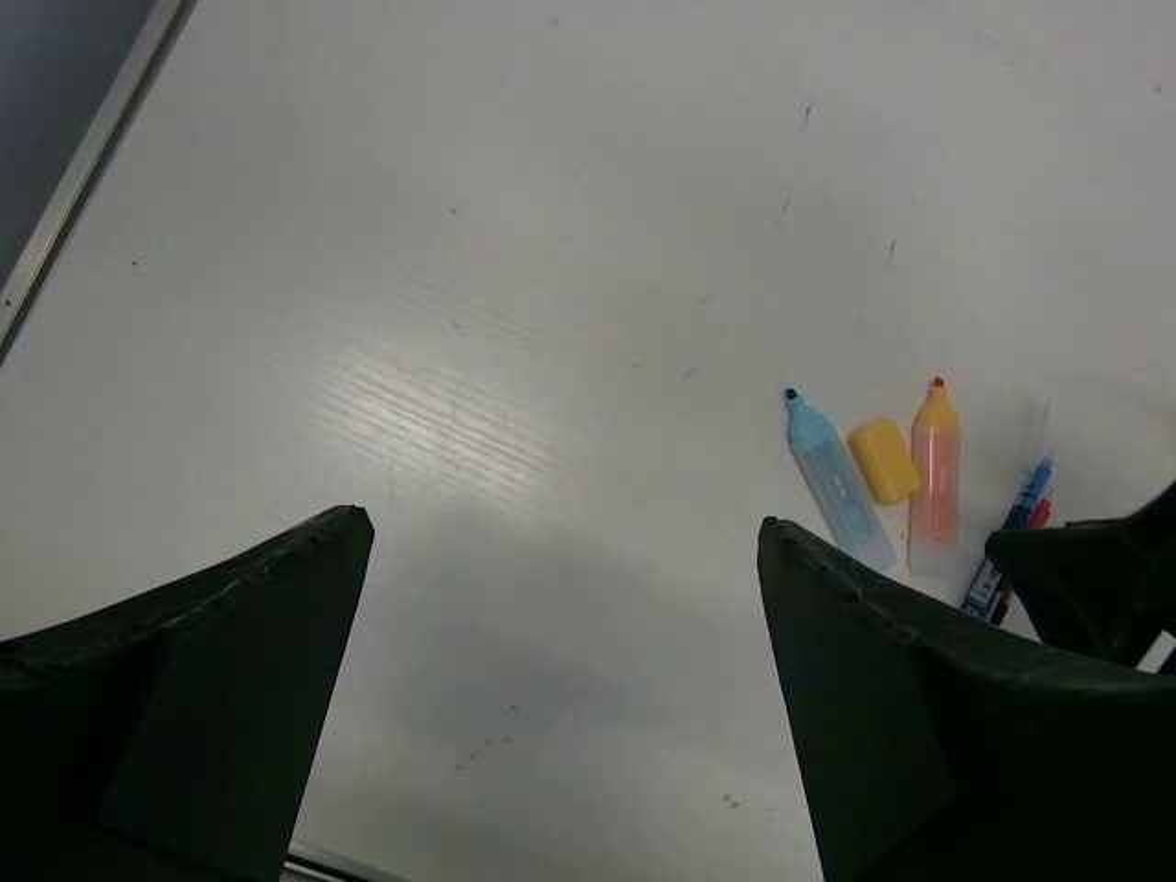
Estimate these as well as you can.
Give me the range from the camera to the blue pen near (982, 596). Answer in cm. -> 37.6
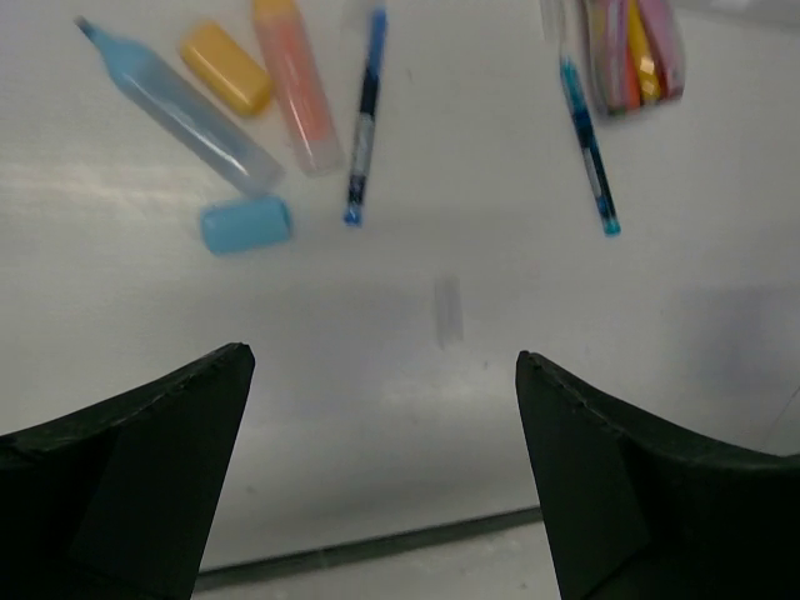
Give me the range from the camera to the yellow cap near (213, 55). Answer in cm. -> 22.5
